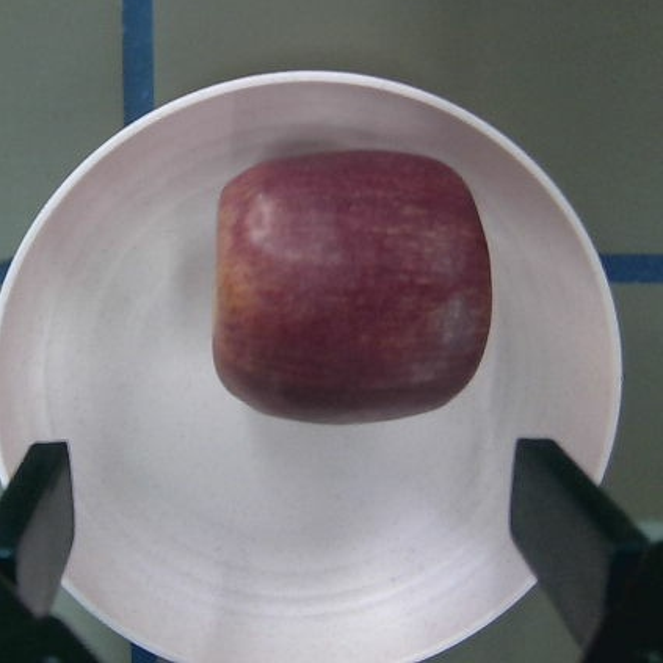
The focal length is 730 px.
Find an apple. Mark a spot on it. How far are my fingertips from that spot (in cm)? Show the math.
Where the fingertips would meet: at (289, 462), depth ≈ 15.9 cm
Apple: at (355, 295), depth ≈ 16.1 cm
Forward = object depth − fingertip depth = 16.1 − 15.9 = 0.2 cm
Right of the fingertips ≈ 1.4 cm
Down from the fingertips ≈ -3.6 cm
Distance = √(forward² + right² + down²) = √(0.2² + 1.4² + (-3.6)²) = 3.9 cm
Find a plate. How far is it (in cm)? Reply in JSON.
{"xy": [246, 536], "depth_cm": 25.5}
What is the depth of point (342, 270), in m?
0.160
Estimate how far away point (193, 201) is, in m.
0.230
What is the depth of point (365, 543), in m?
0.256
